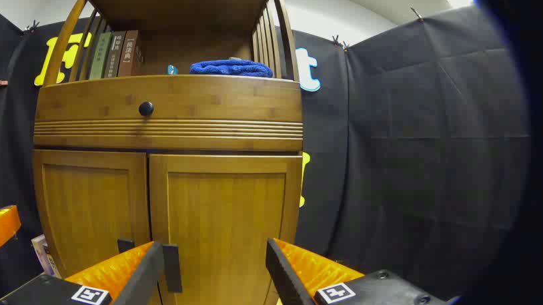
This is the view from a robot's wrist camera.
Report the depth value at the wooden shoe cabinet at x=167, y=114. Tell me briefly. The wooden shoe cabinet at x=167, y=114 appears at a camera distance of 32.4 cm.
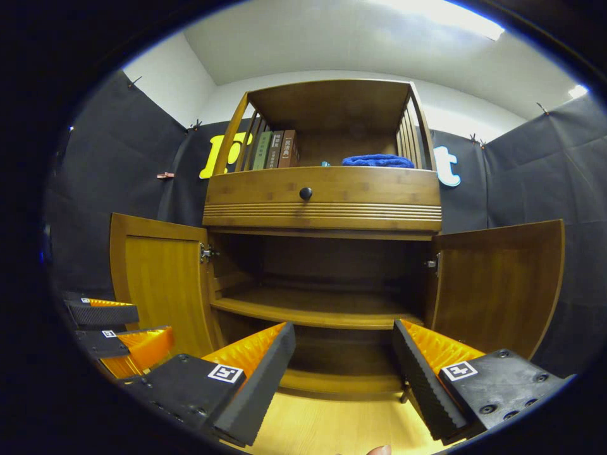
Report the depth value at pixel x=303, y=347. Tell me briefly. Pixel x=303, y=347 appears at a camera distance of 74.0 cm.
